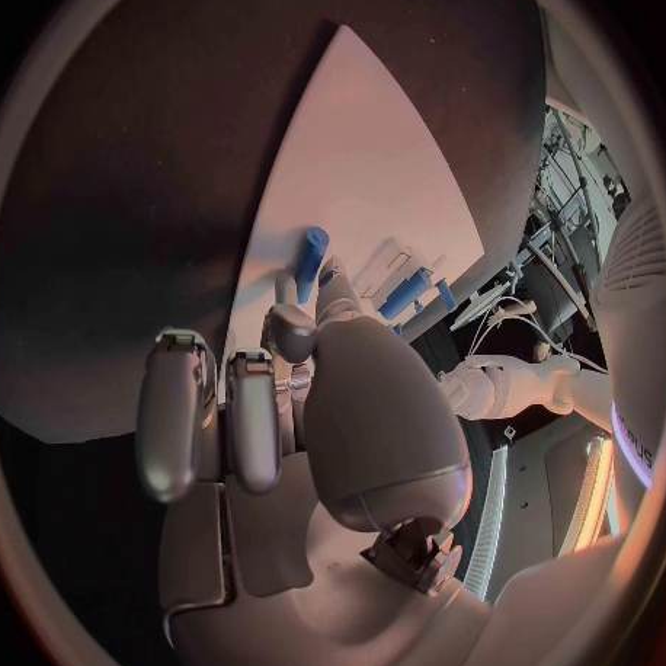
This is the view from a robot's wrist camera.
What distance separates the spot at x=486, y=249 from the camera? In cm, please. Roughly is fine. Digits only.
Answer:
30
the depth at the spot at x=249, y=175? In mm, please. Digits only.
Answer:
73
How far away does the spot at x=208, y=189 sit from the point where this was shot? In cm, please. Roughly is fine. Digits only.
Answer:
7
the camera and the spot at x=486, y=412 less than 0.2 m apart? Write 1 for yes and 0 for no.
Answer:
0
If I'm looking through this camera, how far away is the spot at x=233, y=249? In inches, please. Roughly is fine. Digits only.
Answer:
4
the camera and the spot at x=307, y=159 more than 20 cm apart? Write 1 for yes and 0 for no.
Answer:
0
